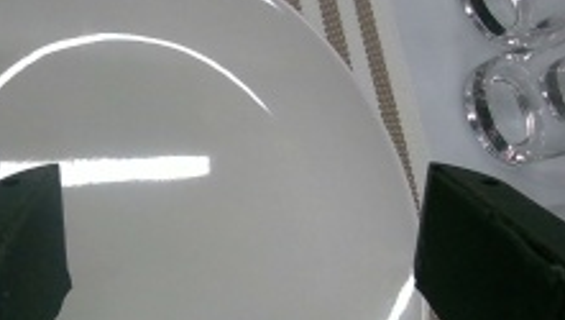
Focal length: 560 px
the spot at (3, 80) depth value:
15.3 centimetres.
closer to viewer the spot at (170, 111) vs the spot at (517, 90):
The spot at (170, 111).
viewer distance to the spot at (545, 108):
28.2 centimetres.
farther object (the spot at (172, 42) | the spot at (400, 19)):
The spot at (400, 19).
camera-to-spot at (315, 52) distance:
21.8 centimetres.
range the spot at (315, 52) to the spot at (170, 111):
6.4 centimetres.
